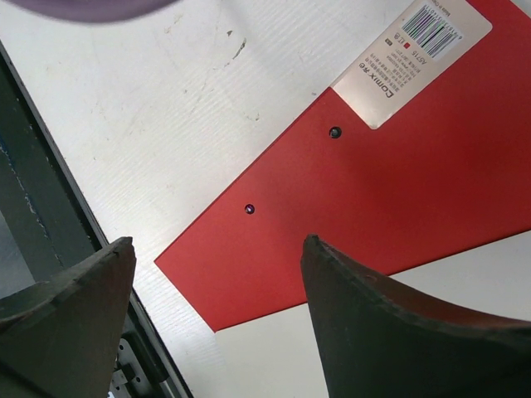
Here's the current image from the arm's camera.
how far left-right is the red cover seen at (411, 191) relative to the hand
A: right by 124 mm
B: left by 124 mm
A
